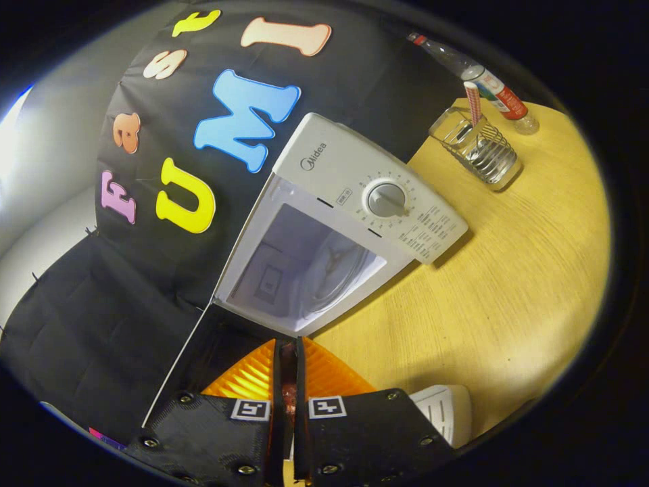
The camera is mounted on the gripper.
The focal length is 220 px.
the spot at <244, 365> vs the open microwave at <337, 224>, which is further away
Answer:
the open microwave at <337, 224>
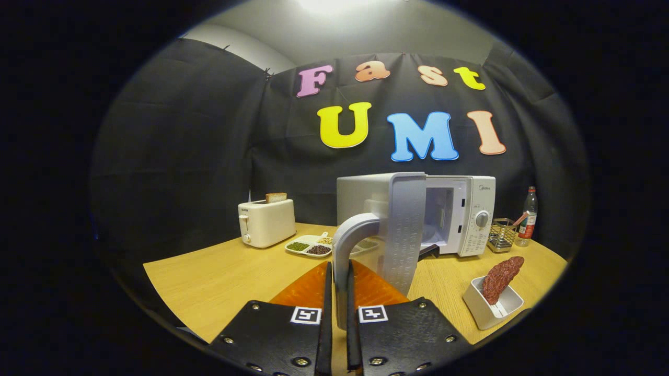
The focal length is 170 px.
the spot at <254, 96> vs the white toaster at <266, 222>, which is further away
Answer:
the spot at <254, 96>
